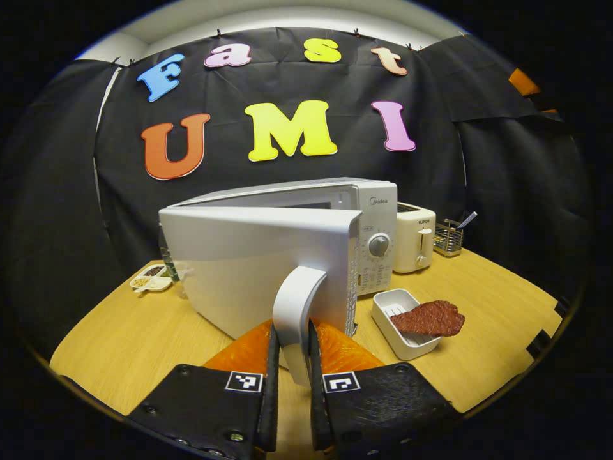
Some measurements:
- point-to-point distance the small white dish at (384, 314)–the white toaster at (414, 236): 8.7 inches
- camera-to-spot at (293, 187) distance: 11.8 inches
- the small white dish at (384, 314) depth estimate: 10.5 inches
